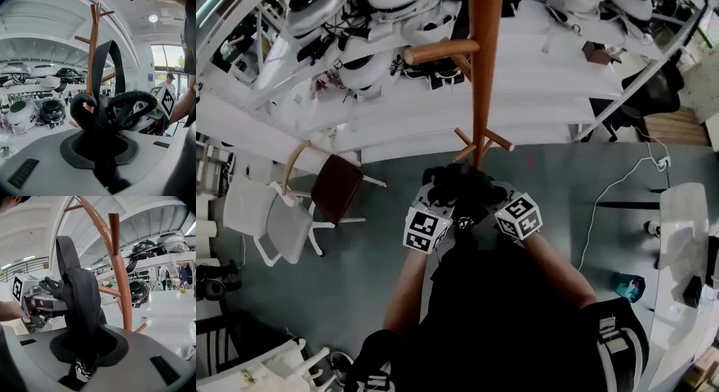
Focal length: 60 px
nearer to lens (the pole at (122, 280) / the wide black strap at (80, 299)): The wide black strap
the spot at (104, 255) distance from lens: 117.7 centimetres
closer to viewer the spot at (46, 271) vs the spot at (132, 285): The spot at (132, 285)
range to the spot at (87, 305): 8.0 centimetres
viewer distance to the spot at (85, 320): 8.1 centimetres
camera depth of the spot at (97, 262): 86.3 centimetres
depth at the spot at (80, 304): 7.7 centimetres
